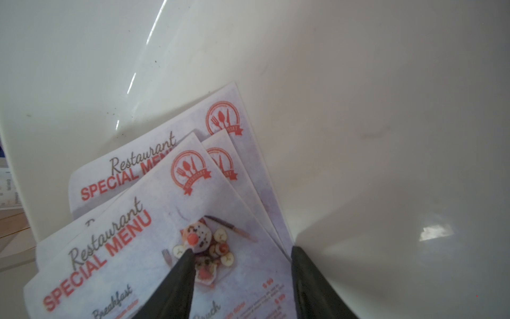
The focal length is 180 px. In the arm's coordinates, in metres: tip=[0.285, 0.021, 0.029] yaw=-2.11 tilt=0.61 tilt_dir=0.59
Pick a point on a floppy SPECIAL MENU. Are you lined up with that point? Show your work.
Floppy SPECIAL MENU: pixel (178, 212)
Going straight down, the gripper lands at: (245, 258)
Error right in the image ≈ -0.038 m
Error up in the image ≈ 0.020 m
Image right, in the arm's axes = (cos(yaw), sin(yaw)) = (cos(-2.11), sin(-2.11)) = (-0.513, -0.858)
Image up, in the arm's axes = (-sin(yaw), cos(yaw)) = (0.858, -0.513)
Move = error right * image right + error up * image up = -0.038 * (-0.513, -0.858) + 0.020 * (0.858, -0.513) = (0.037, 0.022) m
New position = tip + move = (0.285, 0.021) + (0.037, 0.022) = (0.322, 0.043) m
Distance to move = sqrt(0.037^2 + 0.022^2) = 0.043 m
Lined up (within 0.02 m)? 0.043 >= 0.02, so no
